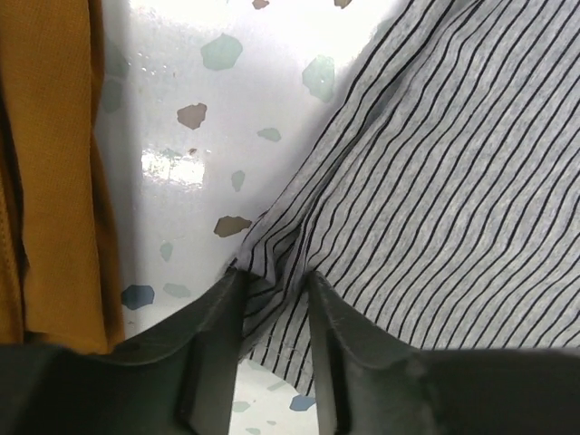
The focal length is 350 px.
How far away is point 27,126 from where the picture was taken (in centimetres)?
10.0

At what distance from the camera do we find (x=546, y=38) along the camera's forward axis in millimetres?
124

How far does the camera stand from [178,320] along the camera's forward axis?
9.1cm

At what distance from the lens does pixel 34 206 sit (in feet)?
0.35

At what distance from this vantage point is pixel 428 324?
0.530 ft

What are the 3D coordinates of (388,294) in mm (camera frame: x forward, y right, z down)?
(154, 40, 32)

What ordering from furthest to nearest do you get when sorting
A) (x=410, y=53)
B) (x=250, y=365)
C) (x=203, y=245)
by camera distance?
(x=250, y=365) > (x=203, y=245) > (x=410, y=53)

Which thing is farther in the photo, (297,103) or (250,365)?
(250,365)

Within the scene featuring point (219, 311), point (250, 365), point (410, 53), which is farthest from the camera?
point (250, 365)

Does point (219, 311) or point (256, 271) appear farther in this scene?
point (256, 271)

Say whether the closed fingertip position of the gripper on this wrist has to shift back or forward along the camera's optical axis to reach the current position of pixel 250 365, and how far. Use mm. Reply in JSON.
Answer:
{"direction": "forward", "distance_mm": 22}

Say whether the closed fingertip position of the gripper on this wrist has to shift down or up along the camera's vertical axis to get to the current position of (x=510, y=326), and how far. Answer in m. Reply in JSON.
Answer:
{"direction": "down", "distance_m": 0.026}

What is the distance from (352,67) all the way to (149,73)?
0.230 ft

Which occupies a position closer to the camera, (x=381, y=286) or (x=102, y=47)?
(x=102, y=47)

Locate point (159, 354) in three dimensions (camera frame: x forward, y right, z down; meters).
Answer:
(0.066, -0.026, 0.025)

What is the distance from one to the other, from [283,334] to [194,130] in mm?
95

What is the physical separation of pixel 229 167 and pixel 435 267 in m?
0.10

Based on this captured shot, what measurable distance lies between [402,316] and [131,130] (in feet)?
0.44

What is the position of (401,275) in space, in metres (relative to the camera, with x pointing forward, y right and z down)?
(0.151, 0.045, 0.024)

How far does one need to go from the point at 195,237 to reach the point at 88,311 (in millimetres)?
45

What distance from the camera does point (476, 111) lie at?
0.13 meters

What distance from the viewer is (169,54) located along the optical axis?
0.12 meters

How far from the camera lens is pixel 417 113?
0.424ft

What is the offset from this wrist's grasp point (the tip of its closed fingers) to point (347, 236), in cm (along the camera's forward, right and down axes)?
(-0.4, 2.9, -1.8)

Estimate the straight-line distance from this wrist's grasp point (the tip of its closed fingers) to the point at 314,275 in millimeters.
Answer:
20

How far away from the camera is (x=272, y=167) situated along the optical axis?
135 millimetres

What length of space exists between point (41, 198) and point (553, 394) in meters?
0.13
